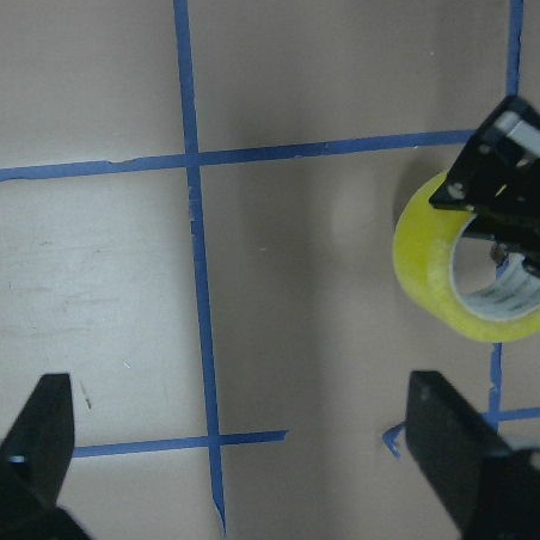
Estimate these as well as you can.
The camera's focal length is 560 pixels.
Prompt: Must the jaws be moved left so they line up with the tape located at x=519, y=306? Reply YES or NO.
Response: NO

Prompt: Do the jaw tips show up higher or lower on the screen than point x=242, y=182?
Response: lower

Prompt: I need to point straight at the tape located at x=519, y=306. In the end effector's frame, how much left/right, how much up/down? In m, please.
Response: right 0.187 meters, down 0.036 meters

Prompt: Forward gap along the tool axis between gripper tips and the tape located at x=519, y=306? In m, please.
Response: 0.195 meters

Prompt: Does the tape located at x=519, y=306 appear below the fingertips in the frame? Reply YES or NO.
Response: NO

